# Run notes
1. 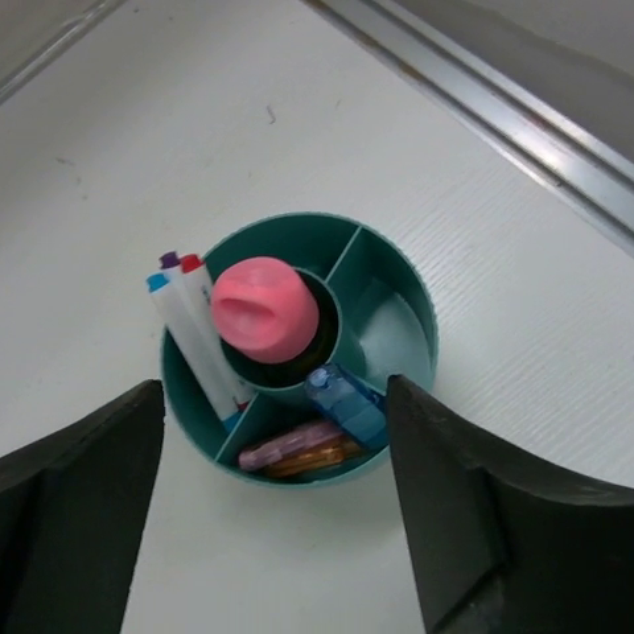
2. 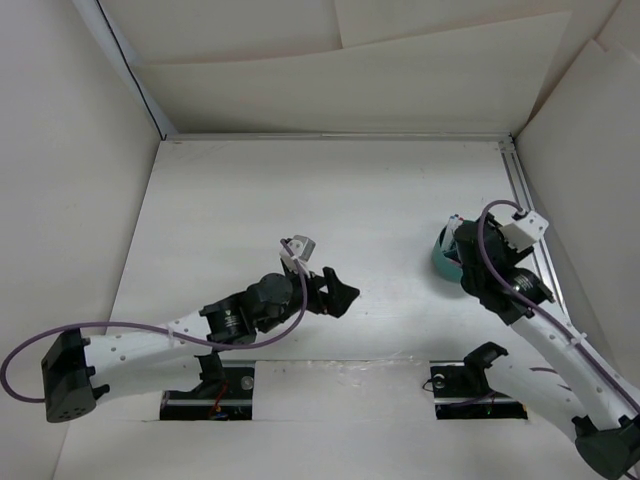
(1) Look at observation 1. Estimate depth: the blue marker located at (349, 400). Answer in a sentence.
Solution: The range from the camera to the blue marker located at (349, 400) is 23.8 centimeters.
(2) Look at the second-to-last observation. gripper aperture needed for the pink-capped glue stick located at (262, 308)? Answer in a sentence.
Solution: The pink-capped glue stick located at (262, 308) is roughly 4.2 centimeters across.
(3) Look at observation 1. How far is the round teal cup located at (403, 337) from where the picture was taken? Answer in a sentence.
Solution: Measured from the camera, the round teal cup located at (403, 337) is 33.1 centimeters away.
